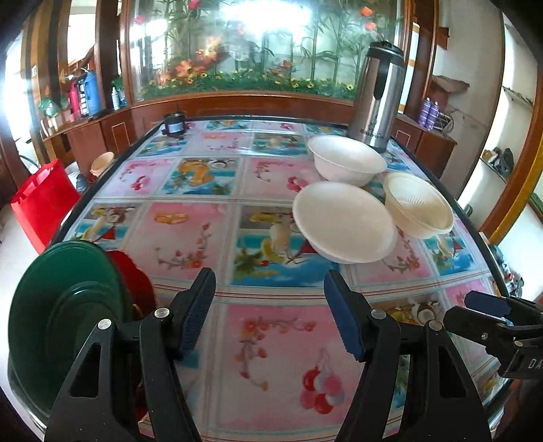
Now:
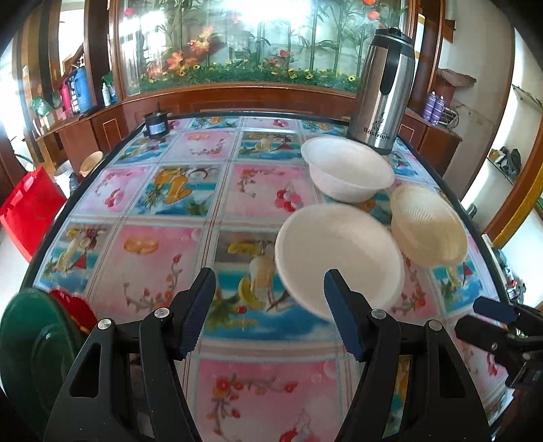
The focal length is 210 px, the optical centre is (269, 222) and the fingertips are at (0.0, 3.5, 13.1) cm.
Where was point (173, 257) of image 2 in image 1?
[202, 225]
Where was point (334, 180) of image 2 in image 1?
[335, 166]
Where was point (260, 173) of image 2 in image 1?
[273, 164]
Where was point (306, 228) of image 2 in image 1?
[315, 199]
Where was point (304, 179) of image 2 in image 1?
[310, 170]
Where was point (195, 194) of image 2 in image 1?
[217, 179]
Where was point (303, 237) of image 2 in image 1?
[313, 206]
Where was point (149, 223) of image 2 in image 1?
[178, 201]
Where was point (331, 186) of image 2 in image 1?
[332, 172]
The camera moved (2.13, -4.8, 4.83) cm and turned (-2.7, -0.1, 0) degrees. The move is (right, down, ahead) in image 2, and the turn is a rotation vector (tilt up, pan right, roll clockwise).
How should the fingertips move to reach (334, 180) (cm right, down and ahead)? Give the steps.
Match in image 1: (335, 166)
Lens distortion: too large to triangulate
Estimated depth ≈ 24.9 cm
Right of the camera ≈ 8.2 cm
Down from the camera ≈ -5.2 cm
From the fingertips = (right, down, depth) - fingertips = (8.2, -5.2, 24.9) - (0.0, 3.5, 13.1) = (8.2, -8.7, 11.8) cm
Between the fingers? no
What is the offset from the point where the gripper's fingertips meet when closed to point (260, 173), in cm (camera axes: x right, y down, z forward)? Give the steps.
Match in image 1: (273, 164)
Lens distortion: small
With the camera's turn undone = (273, 164) rotated by (2.7, 0.1, 0) degrees = (273, 153)
Disparity in y = 153 - 173 = -20 px
Pixels from centre = 153 - 222 = -69 px
Depth = (focal length * move down - pixels from centre * move ahead) / disparity = (210 * (-4.8) - (-69) * 4.83) / (-20) = (-1008 - (-333.27)) / (-20) = -674.73 / (-20) = 33.7 cm
Right of the camera ≈ -1.4 cm
Down from the camera ≈ -8.1 cm
From the fingertips = (right, down, depth) - fingertips = (-1.4, -8.1, 33.7) - (0.0, 3.5, 13.1) = (-1.4, -11.6, 20.6) cm
Between the fingers? no
